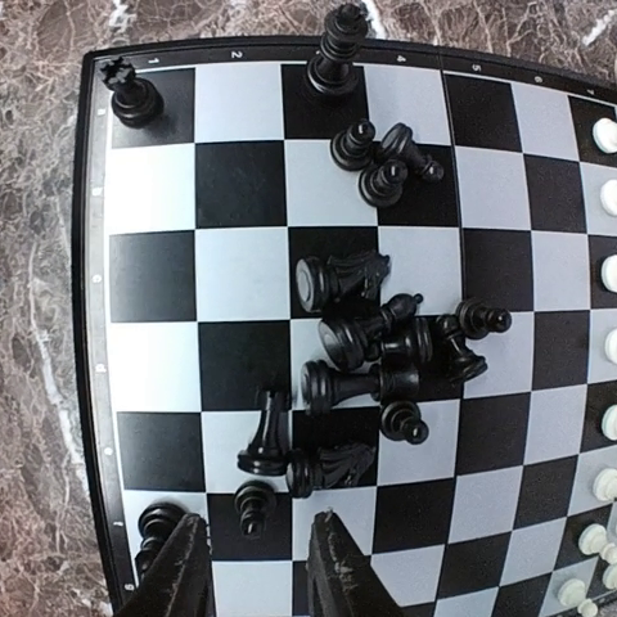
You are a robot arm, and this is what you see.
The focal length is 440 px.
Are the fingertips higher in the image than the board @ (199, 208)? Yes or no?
No
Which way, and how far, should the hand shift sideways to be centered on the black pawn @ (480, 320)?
Right by 8 cm
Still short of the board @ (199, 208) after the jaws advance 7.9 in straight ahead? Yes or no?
No
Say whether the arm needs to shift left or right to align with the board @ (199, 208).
Left
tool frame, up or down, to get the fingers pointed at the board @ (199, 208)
Up
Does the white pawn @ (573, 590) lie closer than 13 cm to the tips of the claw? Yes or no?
No
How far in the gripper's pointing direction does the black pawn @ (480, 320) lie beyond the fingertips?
6 cm
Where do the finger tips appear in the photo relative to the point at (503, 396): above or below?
Below
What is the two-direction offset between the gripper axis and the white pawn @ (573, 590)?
Right by 16 cm, down by 10 cm
